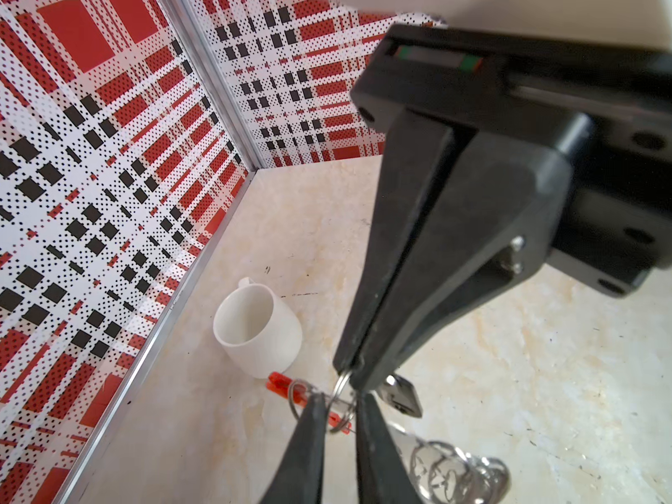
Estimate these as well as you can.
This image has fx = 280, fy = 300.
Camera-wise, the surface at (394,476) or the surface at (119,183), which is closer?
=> surface at (394,476)
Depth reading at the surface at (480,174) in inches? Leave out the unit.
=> 2.6
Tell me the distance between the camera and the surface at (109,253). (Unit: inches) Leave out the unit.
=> 18.0
